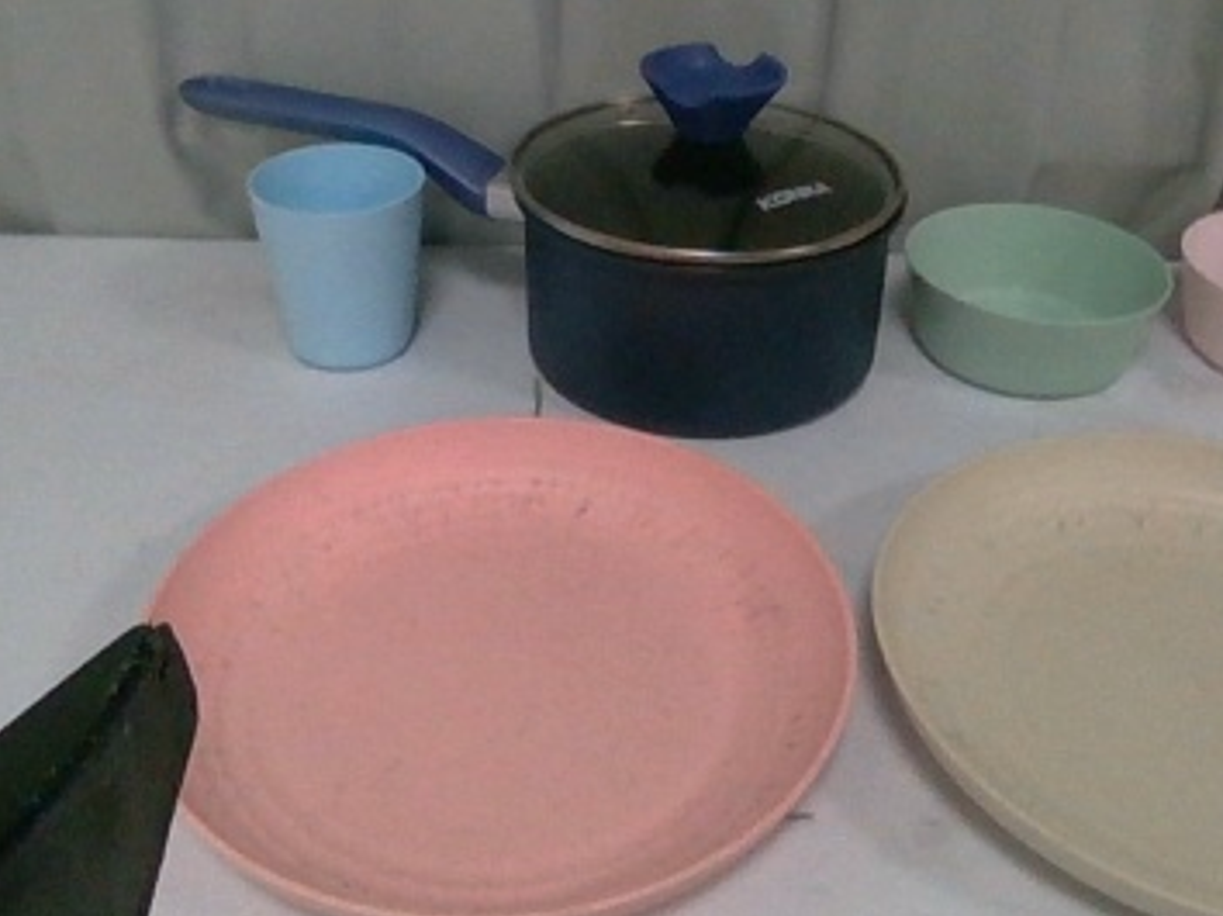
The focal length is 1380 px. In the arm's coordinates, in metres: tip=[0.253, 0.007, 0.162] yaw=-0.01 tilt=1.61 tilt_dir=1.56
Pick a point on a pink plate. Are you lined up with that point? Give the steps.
Pink plate: pixel (502, 672)
Going straight down, the gripper lands: below the image
Error right in the image ≈ -0.032 m
Error up in the image ≈ 0.275 m
Image right, in the arm's axes = (cos(yaw), sin(yaw)) = (cos(-0.01), sin(-0.01)) = (1.000, -0.010)
Image up, in the arm's axes = (-sin(yaw), cos(yaw)) = (0.010, 1.000)
Move = error right × image right + error up × image up = -0.032 × (1.000, -0.010) + 0.275 × (0.010, 1.000) = (-0.029, 0.275) m
Goal = tip + move = (0.253, 0.007) + (-0.029, 0.275) = (0.224, 0.282) m
Distance to move = √((-0.029)² + 0.275²) = 0.277 m
Lined up (within 0.02 m)? 0.277 ≥ 0.02, so no
